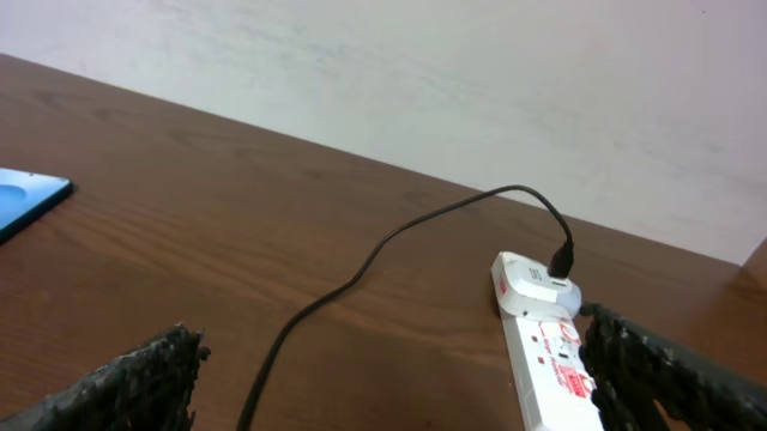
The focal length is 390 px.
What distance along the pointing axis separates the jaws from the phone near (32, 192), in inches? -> ~9.9 inches
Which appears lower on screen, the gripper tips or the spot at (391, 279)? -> the gripper tips
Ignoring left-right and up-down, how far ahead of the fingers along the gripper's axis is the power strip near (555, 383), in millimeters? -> ~138 millimeters
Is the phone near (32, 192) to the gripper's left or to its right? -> left
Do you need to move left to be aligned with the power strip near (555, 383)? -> no
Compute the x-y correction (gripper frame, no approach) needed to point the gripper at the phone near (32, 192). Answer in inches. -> left: 12.5 inches, then down: 2.2 inches
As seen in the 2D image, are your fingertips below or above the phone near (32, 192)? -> below
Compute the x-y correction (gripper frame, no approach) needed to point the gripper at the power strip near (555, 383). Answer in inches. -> right: 5.1 inches, then down: 6.4 inches
